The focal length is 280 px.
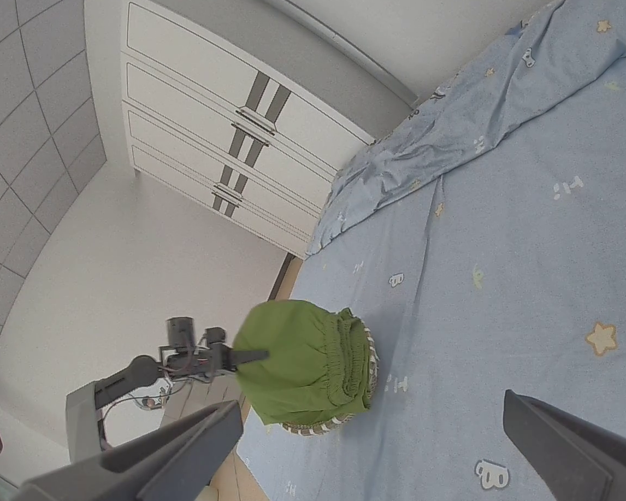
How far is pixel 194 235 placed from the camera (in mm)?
3598

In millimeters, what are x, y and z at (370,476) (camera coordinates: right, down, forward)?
(82, 380, 387)

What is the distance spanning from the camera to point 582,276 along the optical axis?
9.71 inches

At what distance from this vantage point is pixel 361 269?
82.1 centimetres

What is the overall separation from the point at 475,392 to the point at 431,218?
0.411 meters

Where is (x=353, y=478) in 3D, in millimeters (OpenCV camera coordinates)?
(58, 408, 417)

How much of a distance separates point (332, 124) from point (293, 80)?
283mm

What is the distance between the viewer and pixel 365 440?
0.447m

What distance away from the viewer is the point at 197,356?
1.525 feet

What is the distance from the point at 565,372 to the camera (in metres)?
0.216

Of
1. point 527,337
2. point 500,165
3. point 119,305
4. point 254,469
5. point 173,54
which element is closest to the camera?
point 527,337

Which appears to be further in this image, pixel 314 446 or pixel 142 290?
pixel 142 290

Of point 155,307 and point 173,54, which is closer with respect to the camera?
point 173,54

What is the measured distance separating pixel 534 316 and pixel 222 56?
154.7 cm

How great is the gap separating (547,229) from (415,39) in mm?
1438

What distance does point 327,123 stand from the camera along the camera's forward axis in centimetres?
135.0

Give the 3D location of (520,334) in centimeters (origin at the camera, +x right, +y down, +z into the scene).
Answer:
(26.4, 10.8, 29.4)

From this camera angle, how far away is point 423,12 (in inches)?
43.52

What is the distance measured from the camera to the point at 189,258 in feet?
11.448

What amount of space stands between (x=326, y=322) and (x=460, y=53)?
1545 mm

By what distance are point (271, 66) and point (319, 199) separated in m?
0.895

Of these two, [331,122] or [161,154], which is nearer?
[331,122]

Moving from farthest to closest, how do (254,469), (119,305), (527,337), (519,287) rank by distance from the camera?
(119,305) > (254,469) > (519,287) > (527,337)
